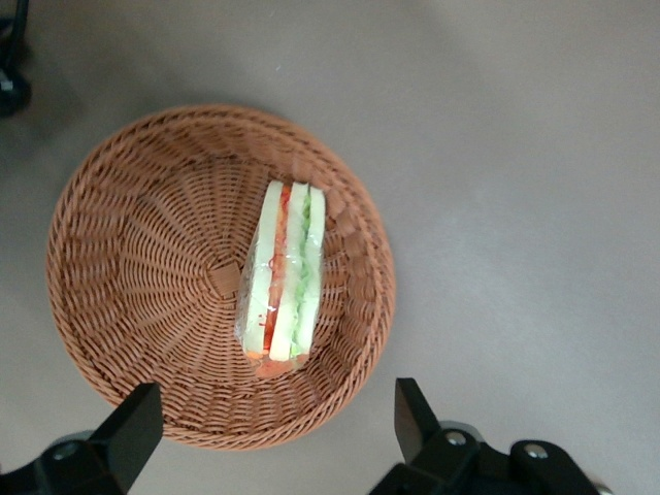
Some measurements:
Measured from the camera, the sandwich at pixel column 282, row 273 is 27.8 cm away.
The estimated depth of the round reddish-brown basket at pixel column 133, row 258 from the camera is 37.0 cm.
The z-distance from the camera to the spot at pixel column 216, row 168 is 35.1 cm.
